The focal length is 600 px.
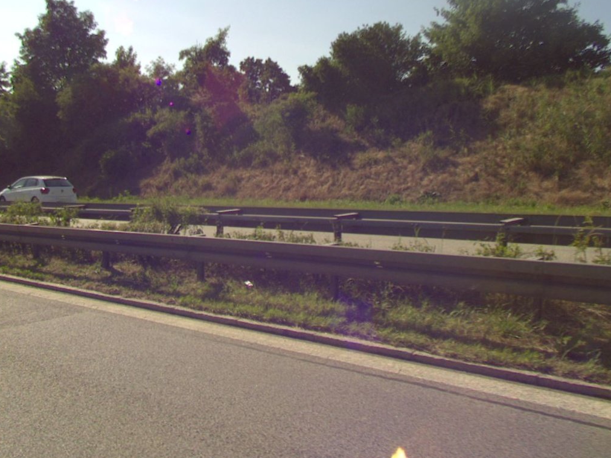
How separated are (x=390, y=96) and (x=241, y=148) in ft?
28.4

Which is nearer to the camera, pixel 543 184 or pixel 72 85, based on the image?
pixel 543 184

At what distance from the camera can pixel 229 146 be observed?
3385 cm

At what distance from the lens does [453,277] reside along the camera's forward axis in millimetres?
5609

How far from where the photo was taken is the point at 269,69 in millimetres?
39091

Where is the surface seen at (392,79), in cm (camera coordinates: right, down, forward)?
(450, -765, 3207)

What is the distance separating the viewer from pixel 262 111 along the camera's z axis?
3634 cm

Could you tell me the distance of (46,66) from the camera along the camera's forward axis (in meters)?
47.4

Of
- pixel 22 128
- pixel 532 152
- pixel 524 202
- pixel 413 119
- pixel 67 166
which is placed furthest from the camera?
pixel 22 128

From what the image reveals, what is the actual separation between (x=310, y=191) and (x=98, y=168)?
18.3 meters

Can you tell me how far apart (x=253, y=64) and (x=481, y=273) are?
37123mm

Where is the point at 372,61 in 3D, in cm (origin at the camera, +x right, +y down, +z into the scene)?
(345, -850, 3175)

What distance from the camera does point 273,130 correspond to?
34326 millimetres

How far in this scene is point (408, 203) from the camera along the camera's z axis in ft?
82.0

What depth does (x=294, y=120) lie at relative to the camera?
32.4m

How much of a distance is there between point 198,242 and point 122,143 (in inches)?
1371

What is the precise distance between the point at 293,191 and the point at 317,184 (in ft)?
4.18

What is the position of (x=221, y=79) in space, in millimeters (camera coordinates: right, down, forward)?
(-5778, -10023, 40515)

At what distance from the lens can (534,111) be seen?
27002mm

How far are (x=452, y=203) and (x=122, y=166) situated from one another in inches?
842

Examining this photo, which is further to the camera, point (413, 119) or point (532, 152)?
point (413, 119)

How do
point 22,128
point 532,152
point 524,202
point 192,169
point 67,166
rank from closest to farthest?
point 524,202 < point 532,152 < point 192,169 < point 67,166 < point 22,128

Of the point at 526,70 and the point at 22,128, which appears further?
the point at 22,128
